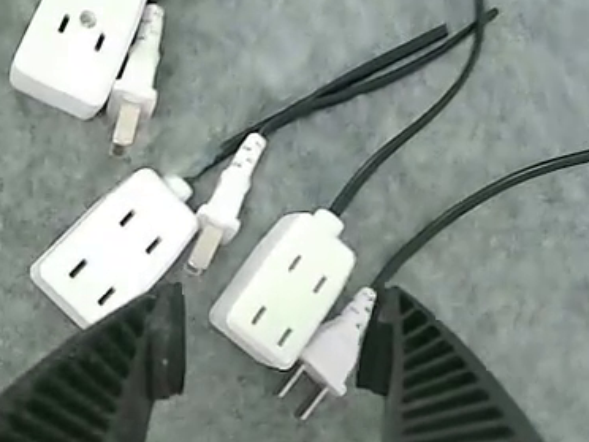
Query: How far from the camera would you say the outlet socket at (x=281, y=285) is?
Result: 23.5 cm.
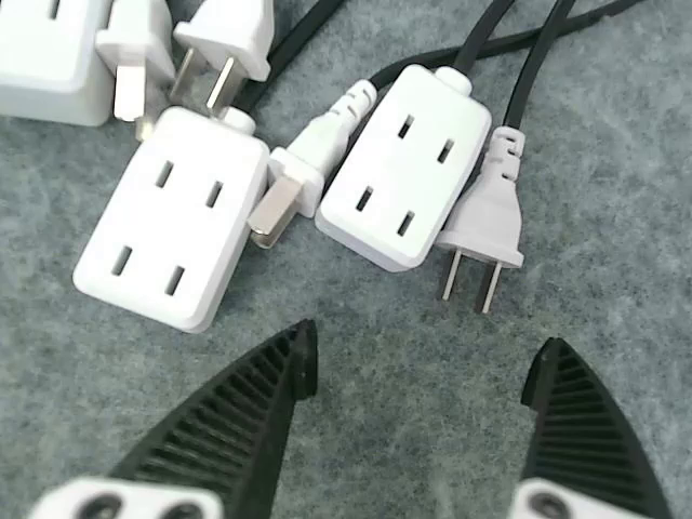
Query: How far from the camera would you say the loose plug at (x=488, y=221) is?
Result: 12.7 cm.
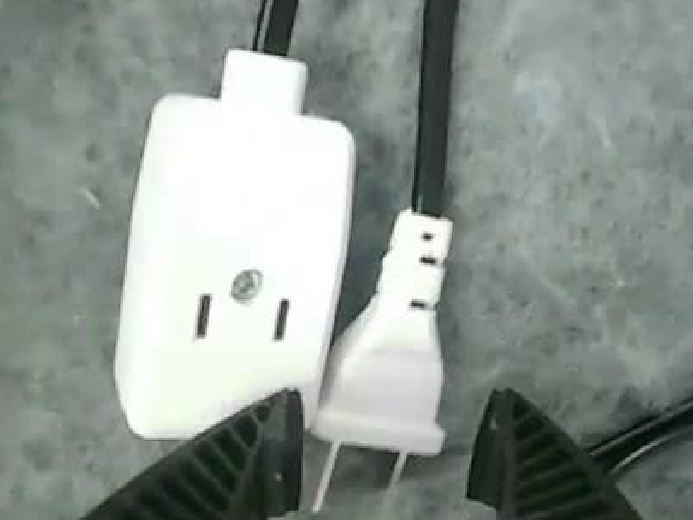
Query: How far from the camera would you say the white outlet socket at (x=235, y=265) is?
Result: 11.0 cm.
